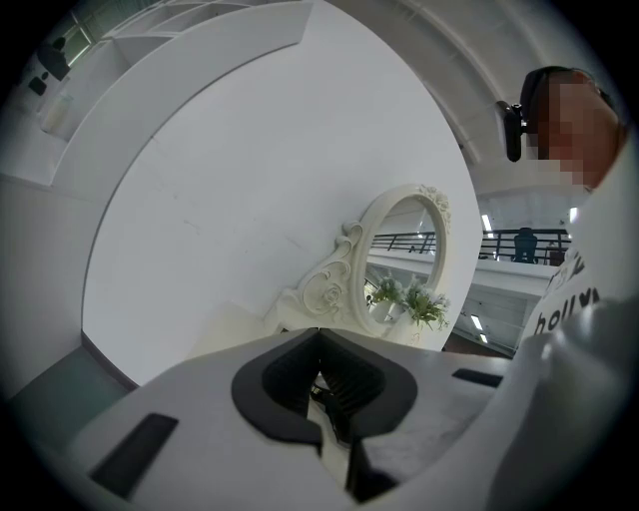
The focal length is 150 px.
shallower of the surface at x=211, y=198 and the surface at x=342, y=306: The surface at x=211, y=198.
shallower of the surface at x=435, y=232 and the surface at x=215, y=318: The surface at x=215, y=318.
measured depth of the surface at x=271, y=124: 15.3 inches.
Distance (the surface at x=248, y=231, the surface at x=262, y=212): 2.7 inches.
